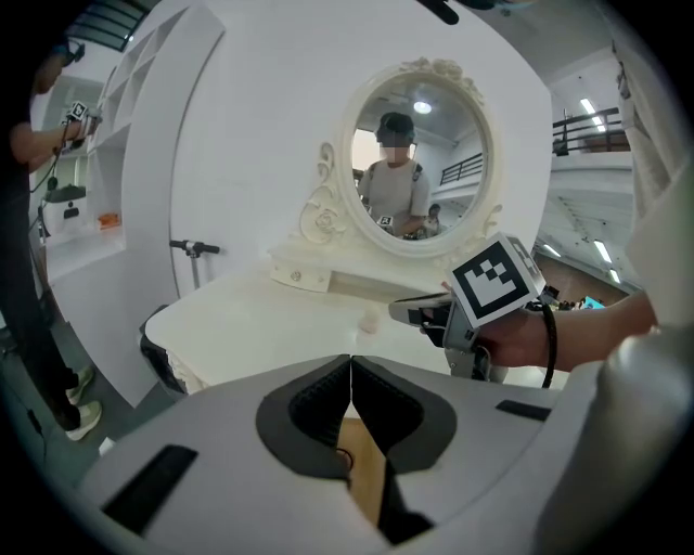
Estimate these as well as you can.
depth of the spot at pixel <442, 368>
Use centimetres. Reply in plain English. The spot at pixel <442, 368> sits 28.8 cm from the camera.
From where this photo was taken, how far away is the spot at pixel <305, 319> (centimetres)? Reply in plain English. Seen from the camera, the spot at pixel <305, 319> lies at a depth of 34.2 cm.
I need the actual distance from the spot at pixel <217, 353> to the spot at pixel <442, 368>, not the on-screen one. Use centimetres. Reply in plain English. The distance from the spot at pixel <217, 353> to the spot at pixel <442, 368> is 41.7 cm.
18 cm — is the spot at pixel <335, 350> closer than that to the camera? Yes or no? no
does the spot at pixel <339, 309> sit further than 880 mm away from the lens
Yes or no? no
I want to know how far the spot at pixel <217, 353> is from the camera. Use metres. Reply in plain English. The spot at pixel <217, 353> lies at roughly 0.203 m from the camera.
